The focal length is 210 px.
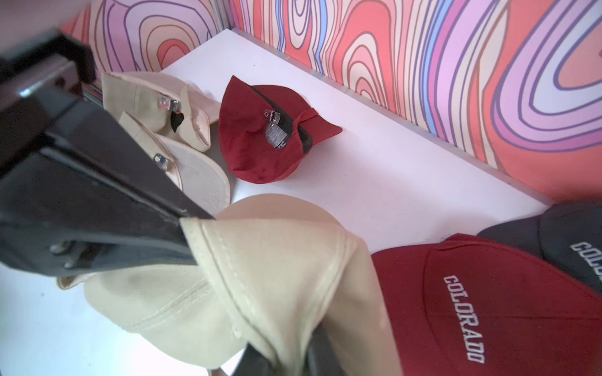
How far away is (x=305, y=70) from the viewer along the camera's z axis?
544mm

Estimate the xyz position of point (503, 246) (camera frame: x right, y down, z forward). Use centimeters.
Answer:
(26.4, 6.8, 26.1)

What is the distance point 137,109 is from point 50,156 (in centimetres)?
38.9

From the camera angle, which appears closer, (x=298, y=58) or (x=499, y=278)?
(x=499, y=278)

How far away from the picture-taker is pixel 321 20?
1.504 ft

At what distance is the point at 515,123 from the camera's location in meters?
0.352

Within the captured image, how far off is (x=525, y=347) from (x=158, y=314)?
1.093 ft

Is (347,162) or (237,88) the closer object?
(237,88)

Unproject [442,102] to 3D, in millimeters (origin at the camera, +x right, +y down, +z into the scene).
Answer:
(294, -153, 407)

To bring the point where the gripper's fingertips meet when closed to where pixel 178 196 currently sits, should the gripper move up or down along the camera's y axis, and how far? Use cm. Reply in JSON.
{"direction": "up", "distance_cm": 4.7}

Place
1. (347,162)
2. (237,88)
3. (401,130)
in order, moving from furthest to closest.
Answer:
(401,130), (347,162), (237,88)

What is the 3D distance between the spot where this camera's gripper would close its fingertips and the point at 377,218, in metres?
0.297

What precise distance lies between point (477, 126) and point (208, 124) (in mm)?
491

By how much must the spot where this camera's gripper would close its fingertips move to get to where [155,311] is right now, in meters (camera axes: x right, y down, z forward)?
(-0.090, 0.026, 0.044)

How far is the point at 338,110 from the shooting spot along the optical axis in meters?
0.466

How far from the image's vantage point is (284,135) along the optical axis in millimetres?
408

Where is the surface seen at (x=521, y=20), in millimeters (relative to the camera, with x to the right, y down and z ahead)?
(309, -209, 282)

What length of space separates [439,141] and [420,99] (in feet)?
0.291

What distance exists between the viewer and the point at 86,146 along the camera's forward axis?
0.258ft

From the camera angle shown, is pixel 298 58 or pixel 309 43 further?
pixel 298 58

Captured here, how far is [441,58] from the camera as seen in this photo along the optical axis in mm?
365

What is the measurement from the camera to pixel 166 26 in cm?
54.2

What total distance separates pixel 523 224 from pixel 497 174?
0.107 meters

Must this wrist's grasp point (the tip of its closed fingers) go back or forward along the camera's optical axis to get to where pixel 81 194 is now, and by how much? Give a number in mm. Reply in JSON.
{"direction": "back", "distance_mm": 18}

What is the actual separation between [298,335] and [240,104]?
37.7 centimetres

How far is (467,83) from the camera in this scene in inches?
14.27

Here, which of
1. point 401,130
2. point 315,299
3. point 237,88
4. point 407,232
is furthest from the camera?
point 401,130
